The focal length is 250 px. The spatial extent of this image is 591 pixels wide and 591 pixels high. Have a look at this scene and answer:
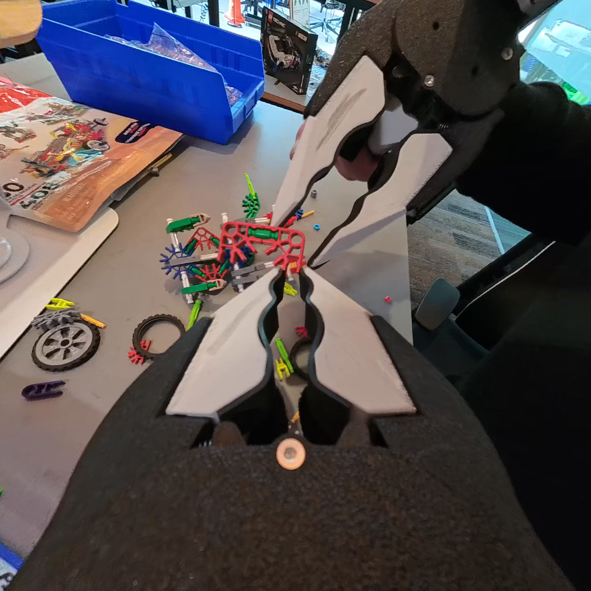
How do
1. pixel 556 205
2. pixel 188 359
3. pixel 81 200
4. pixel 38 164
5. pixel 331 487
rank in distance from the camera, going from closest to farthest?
pixel 331 487 → pixel 188 359 → pixel 556 205 → pixel 81 200 → pixel 38 164

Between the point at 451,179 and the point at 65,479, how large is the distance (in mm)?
313

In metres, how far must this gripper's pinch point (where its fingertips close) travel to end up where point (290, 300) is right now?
0.137

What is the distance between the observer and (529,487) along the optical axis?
165mm

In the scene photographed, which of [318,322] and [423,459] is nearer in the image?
[423,459]

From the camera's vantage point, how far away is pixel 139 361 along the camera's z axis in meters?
0.219

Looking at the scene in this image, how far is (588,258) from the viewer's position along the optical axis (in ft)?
0.669

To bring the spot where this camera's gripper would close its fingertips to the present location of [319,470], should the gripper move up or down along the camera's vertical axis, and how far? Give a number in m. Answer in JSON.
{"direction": "down", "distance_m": 0.050}

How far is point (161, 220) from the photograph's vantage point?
1.030ft

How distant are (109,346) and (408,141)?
0.905ft

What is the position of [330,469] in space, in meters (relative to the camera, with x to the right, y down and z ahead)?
(0.007, 0.034, 0.049)

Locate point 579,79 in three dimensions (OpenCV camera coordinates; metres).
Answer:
(2.275, -1.731, 1.985)

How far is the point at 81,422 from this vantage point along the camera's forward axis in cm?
18.8

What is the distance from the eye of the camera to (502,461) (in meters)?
0.184

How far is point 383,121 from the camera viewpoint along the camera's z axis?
15.7cm

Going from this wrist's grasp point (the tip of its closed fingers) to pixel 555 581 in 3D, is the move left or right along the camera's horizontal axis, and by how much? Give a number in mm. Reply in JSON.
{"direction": "right", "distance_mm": 41}

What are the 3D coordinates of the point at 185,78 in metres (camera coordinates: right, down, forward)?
(-0.159, -0.312, 0.357)

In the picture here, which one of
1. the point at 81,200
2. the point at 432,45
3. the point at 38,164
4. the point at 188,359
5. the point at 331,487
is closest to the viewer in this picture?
the point at 331,487

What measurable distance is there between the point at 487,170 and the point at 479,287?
73.9cm

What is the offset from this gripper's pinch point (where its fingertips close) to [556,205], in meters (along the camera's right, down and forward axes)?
(0.266, -0.076, 0.101)

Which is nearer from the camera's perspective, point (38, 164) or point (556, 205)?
point (556, 205)

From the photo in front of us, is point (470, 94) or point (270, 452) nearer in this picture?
point (270, 452)

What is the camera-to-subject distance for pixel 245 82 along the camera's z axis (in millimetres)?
507

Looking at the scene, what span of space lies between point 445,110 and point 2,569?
339 mm

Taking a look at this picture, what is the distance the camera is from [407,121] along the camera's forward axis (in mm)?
154

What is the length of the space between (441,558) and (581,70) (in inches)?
138.43

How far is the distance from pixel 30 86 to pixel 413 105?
631mm
